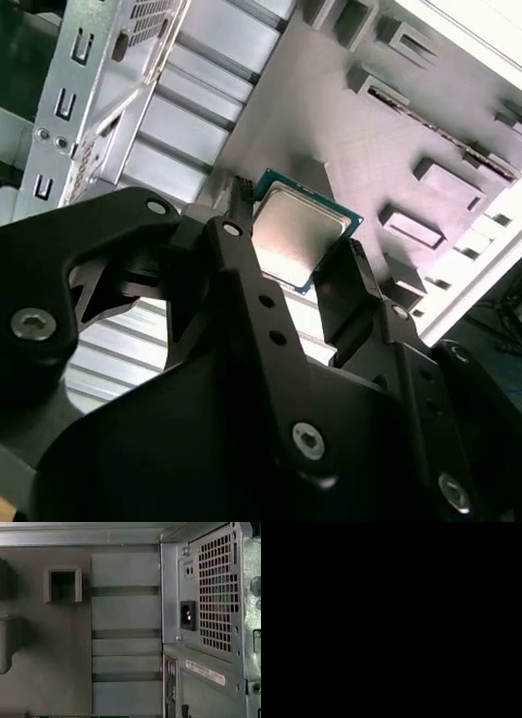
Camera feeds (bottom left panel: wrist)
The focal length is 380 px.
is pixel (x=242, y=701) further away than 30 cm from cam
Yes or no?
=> no
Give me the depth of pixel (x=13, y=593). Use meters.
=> approx. 0.339 m
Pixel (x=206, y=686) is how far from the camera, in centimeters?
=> approx. 25.2 cm
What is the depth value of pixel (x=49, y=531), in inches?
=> approx. 13.7 in
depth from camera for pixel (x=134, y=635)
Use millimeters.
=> approx. 366 mm
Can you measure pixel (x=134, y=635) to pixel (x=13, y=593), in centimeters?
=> approx. 11.9 cm
